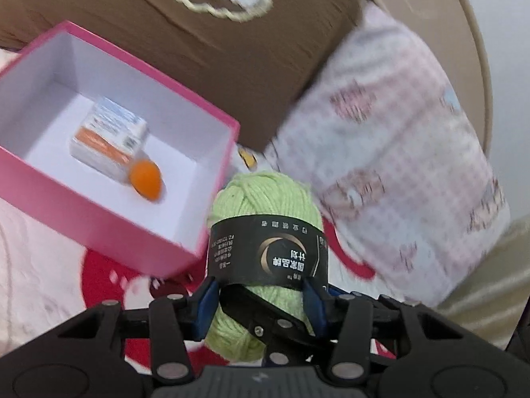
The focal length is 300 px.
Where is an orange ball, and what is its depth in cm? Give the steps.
Pixel: (146, 178)
Edge pixels: (136, 191), (159, 168)
Size in pixels = √((159 - 136)² + (191 - 168)²) = 33 px
Physical size ≈ 4.1 cm
Depth = focal length · physical size / size in pixels = 300 · 4.1 / 33 = 37.3 cm
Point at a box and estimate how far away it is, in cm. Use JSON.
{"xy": [72, 204], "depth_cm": 23.5}
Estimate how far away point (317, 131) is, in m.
0.52
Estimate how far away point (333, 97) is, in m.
0.49
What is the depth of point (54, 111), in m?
0.33
